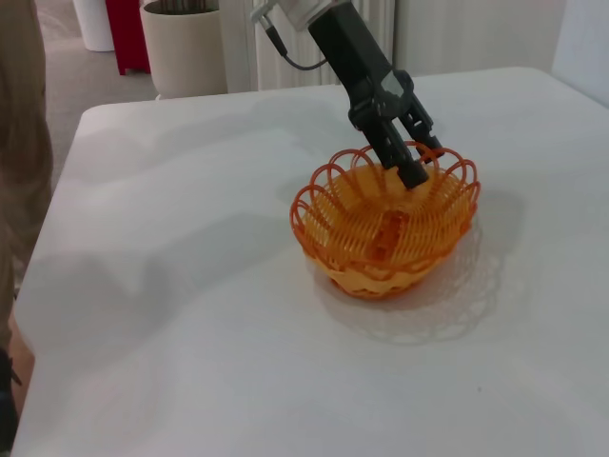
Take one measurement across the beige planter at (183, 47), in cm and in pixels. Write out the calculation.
Physical size: about 27.8 cm
Edges: (147, 51), (221, 44)
Size in the image = sqrt((221 - 147)^2 + (51 - 44)^2) = 74 px
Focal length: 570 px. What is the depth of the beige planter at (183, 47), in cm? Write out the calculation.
Depth = focal length * physical size / size in the image = 570 * 27.8 / 74 = 214.1 cm
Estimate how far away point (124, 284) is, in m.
0.403
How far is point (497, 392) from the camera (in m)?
0.316
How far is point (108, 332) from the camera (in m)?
0.362
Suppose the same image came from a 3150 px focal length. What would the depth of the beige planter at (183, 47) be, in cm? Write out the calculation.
Depth = focal length * physical size / size in the image = 3150 * 27.8 / 74 = 1183.4 cm
